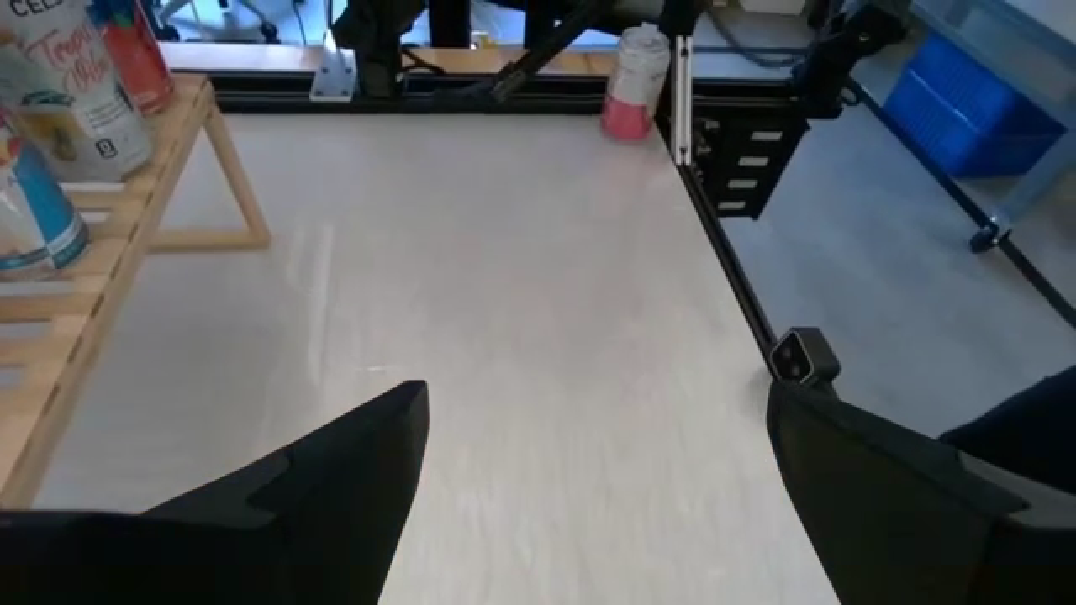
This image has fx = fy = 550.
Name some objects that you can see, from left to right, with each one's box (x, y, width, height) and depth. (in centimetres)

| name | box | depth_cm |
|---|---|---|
| blue and white can | [0, 116, 89, 165] | 26.2 |
| white beverage can | [0, 0, 153, 182] | 27.8 |
| wooden rack | [0, 74, 271, 434] | 23.3 |
| red can | [89, 0, 86, 114] | 32.0 |
| pink and white can | [602, 25, 69, 116] | 63.8 |
| blue plastic crate | [884, 69, 175, 109] | 226.4 |
| blue plastic crate | [910, 32, 154, 102] | 211.7 |

